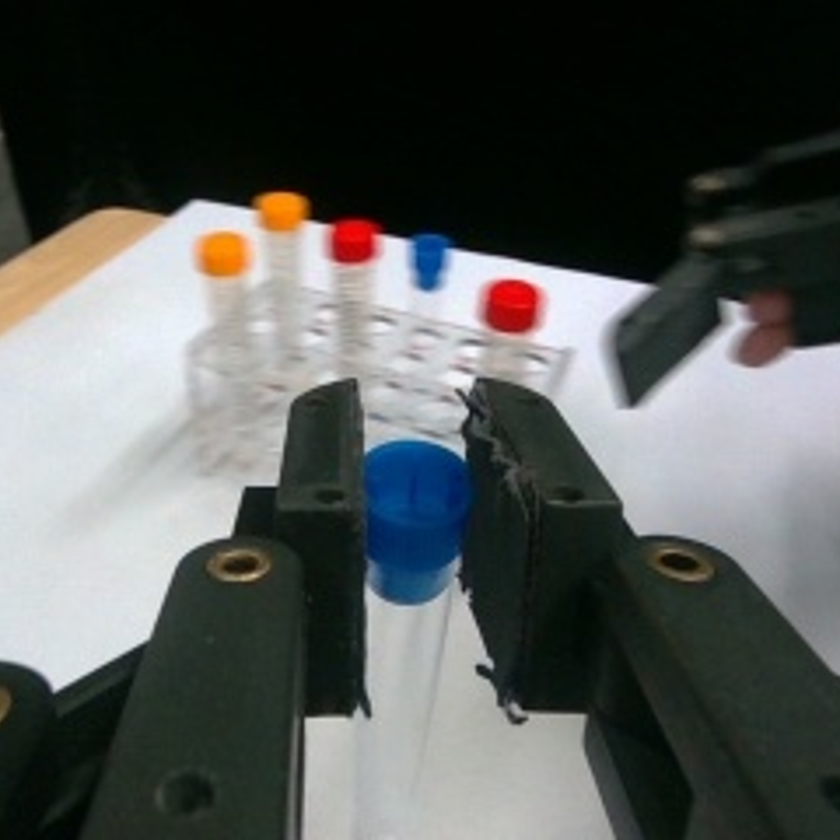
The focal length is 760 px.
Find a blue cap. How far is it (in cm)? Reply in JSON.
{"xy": [418, 488], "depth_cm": 9.6}
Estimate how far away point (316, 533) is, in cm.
7.6
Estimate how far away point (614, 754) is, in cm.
7.1
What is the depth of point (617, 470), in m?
0.38
